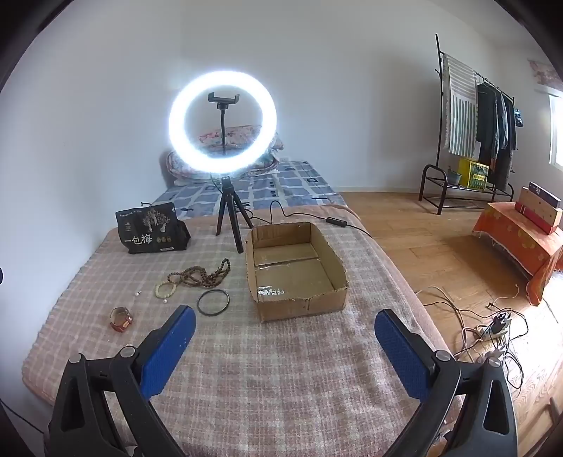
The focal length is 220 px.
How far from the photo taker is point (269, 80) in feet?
4.50

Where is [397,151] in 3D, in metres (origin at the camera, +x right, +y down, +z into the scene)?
(1.102, -0.897, 1.736)

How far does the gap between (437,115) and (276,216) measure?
215.3cm

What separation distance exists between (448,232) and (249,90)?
1.58m

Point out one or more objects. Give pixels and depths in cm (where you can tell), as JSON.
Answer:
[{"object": "open cardboard box", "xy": [296, 271], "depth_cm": 48.5}, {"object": "black bangle", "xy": [213, 302]}, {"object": "tripod", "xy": [225, 141]}, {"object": "power strip", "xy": [493, 330]}]

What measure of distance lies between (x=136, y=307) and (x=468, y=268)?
149.1 centimetres

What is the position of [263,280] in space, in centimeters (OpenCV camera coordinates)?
(-4.4, 7.8, 46.4)

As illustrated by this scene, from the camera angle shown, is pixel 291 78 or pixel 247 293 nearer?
pixel 247 293

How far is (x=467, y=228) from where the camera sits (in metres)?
1.30

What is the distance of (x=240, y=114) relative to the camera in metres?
1.48

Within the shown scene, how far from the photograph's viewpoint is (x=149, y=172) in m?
1.03

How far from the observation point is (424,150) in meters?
1.72

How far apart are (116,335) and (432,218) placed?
6.460ft

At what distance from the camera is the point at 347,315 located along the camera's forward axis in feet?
1.23

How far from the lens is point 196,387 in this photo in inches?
10.28

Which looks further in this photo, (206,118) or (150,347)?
(206,118)

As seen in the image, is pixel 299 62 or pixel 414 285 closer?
pixel 414 285

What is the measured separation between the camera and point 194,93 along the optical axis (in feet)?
1.21
